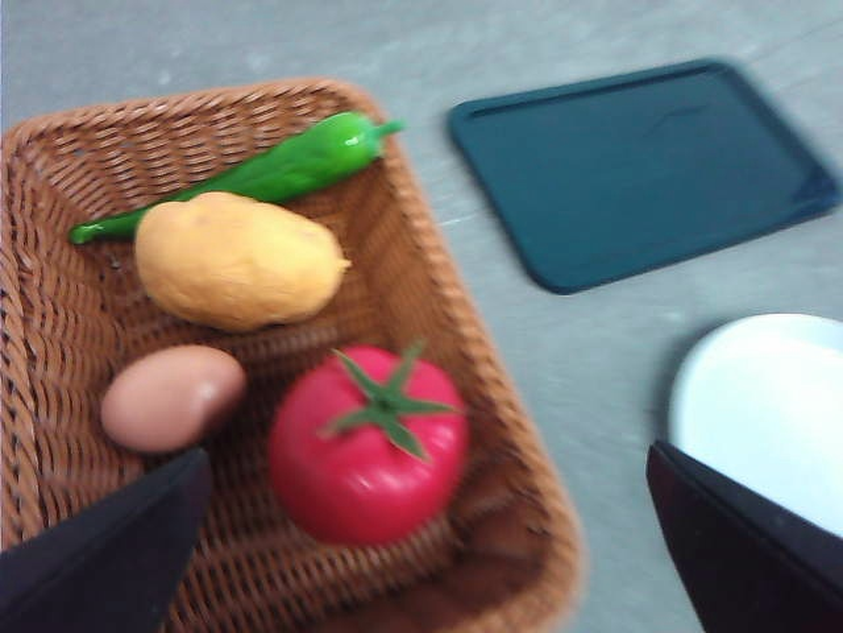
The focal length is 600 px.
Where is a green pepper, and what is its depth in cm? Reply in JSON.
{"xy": [265, 173], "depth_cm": 31.6}
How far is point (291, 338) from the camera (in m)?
0.314
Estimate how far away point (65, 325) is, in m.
0.271
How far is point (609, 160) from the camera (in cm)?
42.9
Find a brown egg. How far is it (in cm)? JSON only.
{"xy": [173, 397], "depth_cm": 25.4}
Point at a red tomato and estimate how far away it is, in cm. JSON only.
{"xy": [370, 447], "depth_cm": 22.1}
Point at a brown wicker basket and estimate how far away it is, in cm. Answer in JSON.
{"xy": [66, 303], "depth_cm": 27.7}
